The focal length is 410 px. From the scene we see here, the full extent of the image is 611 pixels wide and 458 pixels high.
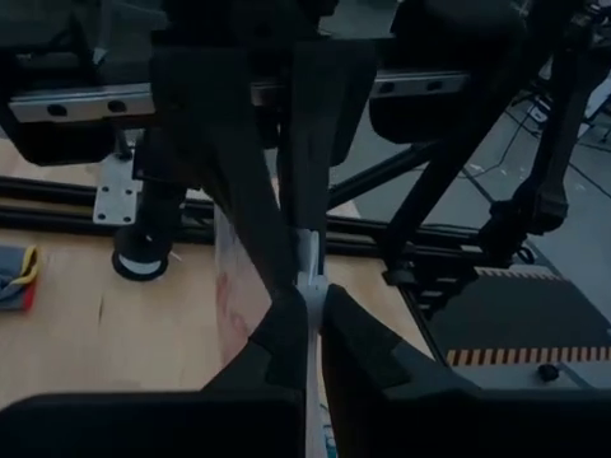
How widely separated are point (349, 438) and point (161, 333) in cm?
40.3

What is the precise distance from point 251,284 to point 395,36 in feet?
0.359

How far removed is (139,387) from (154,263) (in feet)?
0.489

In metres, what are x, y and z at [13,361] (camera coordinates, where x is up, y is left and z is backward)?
(-0.122, 0.269, -0.357)

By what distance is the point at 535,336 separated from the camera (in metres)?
1.801

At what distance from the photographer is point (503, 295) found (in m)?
1.943

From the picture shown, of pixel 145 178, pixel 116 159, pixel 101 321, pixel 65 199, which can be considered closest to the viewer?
pixel 101 321

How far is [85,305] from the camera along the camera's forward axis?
426 millimetres

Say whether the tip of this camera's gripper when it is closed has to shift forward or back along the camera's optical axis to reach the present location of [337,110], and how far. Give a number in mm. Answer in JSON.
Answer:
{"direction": "forward", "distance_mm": 24}

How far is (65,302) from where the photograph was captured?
0.419 m

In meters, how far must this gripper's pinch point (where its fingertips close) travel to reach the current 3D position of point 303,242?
0.018

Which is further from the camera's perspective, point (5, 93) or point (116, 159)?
point (116, 159)

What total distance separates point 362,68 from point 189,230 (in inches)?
17.74

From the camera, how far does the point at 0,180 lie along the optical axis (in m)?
0.482

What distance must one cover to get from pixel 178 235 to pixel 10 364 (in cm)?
24.0

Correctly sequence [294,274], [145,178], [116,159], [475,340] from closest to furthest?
[294,274] → [145,178] → [116,159] → [475,340]

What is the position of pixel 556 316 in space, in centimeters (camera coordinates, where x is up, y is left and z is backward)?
(-40.4, -115.8, -197.2)

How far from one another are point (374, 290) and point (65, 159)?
513 millimetres

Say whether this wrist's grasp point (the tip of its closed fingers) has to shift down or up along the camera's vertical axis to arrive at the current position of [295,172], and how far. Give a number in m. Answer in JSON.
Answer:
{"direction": "up", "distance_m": 0.037}

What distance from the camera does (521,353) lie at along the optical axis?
1696mm

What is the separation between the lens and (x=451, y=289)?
765mm

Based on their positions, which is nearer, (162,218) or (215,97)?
(215,97)

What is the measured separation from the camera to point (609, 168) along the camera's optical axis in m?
4.292

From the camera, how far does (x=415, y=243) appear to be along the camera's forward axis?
72.3 centimetres

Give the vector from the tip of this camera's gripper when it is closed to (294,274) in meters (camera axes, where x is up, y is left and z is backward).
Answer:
(0.008, 0.006, -0.004)

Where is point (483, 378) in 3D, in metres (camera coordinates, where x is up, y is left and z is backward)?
(-0.546, -0.644, -1.536)

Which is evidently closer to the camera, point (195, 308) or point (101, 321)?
point (101, 321)
